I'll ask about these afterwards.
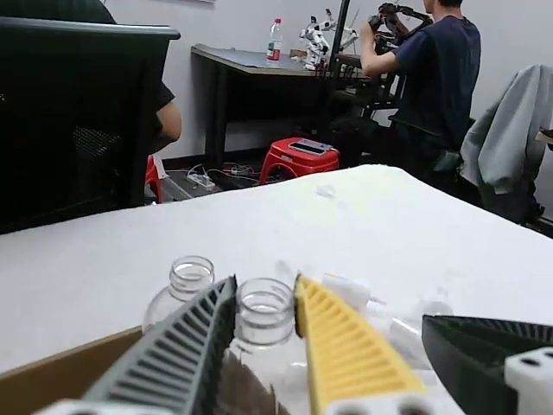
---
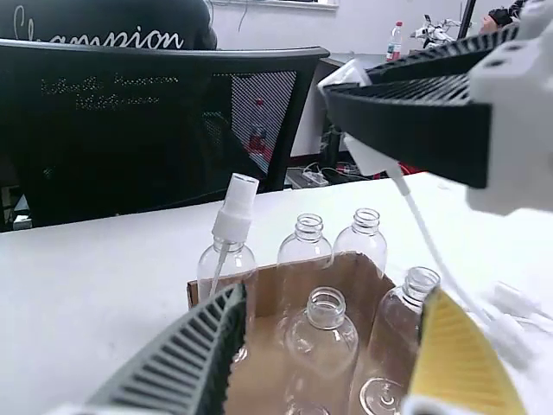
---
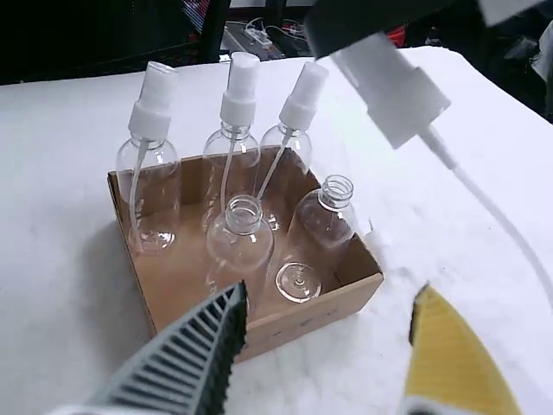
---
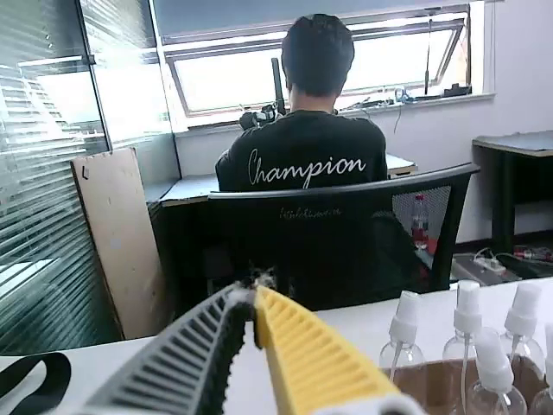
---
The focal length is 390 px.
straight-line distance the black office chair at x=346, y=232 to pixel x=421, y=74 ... 241.9 centimeters.
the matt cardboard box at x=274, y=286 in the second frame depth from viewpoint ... 33.5 centimeters.
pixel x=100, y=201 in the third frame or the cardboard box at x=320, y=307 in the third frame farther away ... Pixel x=100, y=201 in the third frame.
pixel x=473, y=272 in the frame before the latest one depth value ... 37.2 centimeters.
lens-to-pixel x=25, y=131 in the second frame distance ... 57.4 centimeters.
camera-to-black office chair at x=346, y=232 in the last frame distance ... 76.3 centimeters.
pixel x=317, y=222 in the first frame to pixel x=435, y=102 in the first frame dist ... 125.6 centimeters.
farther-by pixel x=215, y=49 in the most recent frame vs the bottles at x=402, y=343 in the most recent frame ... 223.4 centimeters.
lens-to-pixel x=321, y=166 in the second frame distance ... 284.3 centimeters.
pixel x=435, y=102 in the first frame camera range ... 149.7 centimeters.
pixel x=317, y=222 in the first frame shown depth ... 45.3 centimeters.
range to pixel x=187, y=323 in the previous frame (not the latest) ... 9.9 centimeters.
